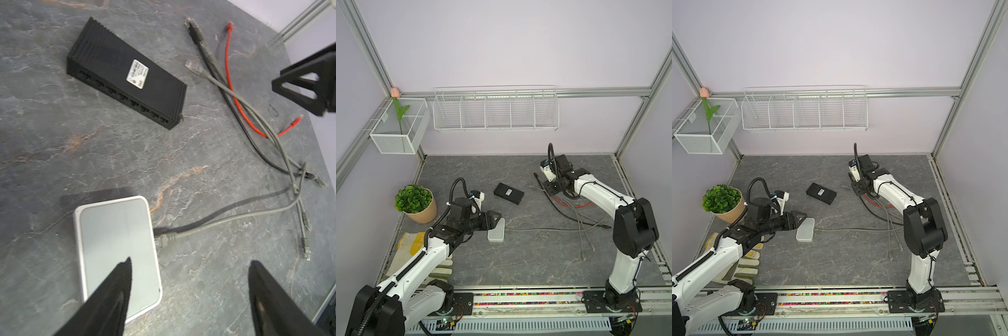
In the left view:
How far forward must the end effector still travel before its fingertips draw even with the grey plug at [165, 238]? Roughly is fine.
10 centimeters.

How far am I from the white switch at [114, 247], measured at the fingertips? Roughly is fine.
11 centimeters from the fingertips.

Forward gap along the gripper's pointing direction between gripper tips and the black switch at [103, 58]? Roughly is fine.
19 centimeters in the pointing direction.

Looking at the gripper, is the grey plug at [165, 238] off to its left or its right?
From what I can see, left.

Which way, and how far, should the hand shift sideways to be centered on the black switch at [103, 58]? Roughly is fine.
Approximately 9 centimeters to the left.

